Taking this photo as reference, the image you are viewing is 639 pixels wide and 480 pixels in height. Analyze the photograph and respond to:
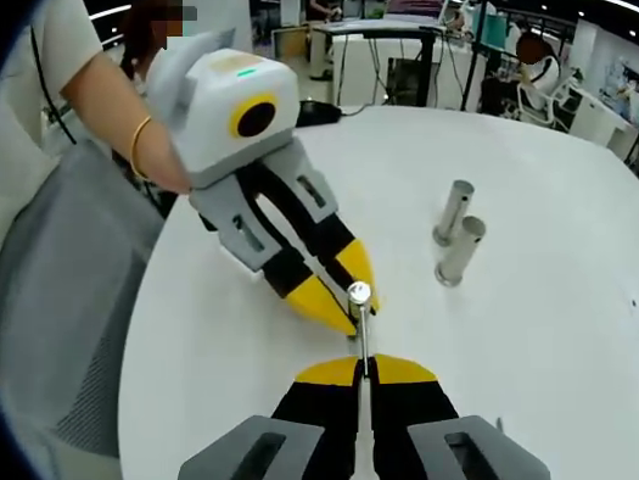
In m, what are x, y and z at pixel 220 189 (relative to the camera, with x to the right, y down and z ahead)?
(-0.060, -0.030, 0.147)

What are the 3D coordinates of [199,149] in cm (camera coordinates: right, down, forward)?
(-6.2, -4.5, 11.4)

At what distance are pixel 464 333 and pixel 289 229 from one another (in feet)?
0.615

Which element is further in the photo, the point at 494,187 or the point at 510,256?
the point at 494,187

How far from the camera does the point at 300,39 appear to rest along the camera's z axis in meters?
3.667

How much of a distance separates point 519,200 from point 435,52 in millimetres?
1797

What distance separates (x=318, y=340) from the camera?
0.183 meters

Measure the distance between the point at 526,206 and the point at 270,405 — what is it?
35.6 centimetres

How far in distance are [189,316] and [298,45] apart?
5107 millimetres

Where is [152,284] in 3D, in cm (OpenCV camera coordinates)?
(-17.8, 4.5, 22.9)

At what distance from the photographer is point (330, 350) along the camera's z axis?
177 mm

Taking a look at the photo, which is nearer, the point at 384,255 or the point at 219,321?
the point at 219,321

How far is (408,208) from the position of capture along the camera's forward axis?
0.863 feet

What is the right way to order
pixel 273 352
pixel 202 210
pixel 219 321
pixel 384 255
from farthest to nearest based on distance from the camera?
pixel 384 255 > pixel 219 321 > pixel 273 352 > pixel 202 210

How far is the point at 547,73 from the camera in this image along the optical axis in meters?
1.042

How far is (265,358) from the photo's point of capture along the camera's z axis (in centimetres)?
17.6

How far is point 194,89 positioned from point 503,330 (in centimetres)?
26.4

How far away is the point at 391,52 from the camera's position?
1462 mm

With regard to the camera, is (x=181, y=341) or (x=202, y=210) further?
(x=181, y=341)

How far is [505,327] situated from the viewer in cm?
16.5

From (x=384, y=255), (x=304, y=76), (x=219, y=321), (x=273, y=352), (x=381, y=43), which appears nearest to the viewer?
(x=273, y=352)

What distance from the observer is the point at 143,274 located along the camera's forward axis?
25.7cm

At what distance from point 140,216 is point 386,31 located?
537 millimetres
